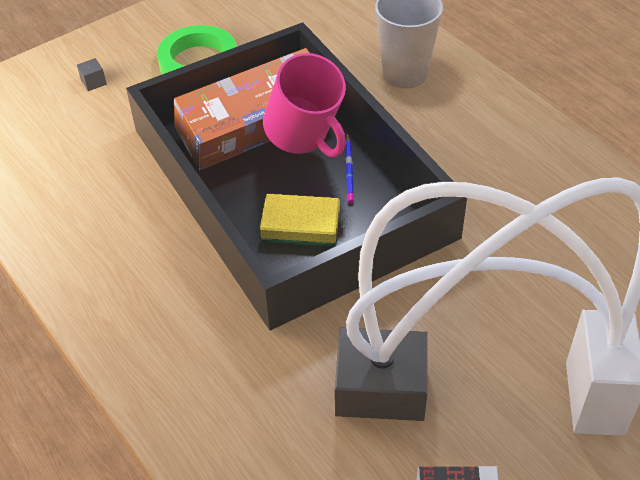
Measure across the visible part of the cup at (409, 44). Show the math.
Real size ≈ 7.1 cm
Opposite edges: (380, 44), (434, 44)
Apparent size = 434 − 380 = 54 px
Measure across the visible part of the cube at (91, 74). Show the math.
Real size ≈ 3.8 cm
Opposite edges: (87, 61), (96, 88)
Apparent size = √((96 − 87)² + (88 − 61)²) = 28 px
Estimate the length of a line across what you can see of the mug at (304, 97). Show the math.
Real size ≈ 12.1 cm
Opposite edges: (303, 152), (305, 53)
Apparent size = √((305 − 303)² + (152 − 53)²) = 99 px
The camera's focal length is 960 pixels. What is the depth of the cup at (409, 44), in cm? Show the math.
Depth = focal length × real size ÷ apparent size = 960 × 7.1 ÷ 54 = 126.2 cm
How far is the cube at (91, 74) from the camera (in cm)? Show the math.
Depth = focal length × real size ÷ apparent size = 960 × 3.8 ÷ 28 = 130.3 cm
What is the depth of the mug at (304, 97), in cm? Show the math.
Depth = focal length × real size ÷ apparent size = 960 × 12.1 ÷ 99 = 117.3 cm
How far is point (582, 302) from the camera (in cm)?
107.7
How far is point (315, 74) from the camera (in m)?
1.154
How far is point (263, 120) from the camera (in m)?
1.183
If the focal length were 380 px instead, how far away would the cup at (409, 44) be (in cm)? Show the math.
Depth = focal length × real size ÷ apparent size = 380 × 7.1 ÷ 54 = 50.0 cm
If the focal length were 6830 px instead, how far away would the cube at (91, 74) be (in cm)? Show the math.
Depth = focal length × real size ÷ apparent size = 6830 × 3.8 ÷ 28 = 926.9 cm
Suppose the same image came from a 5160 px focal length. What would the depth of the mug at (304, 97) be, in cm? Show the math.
Depth = focal length × real size ÷ apparent size = 5160 × 12.1 ÷ 99 = 630.7 cm
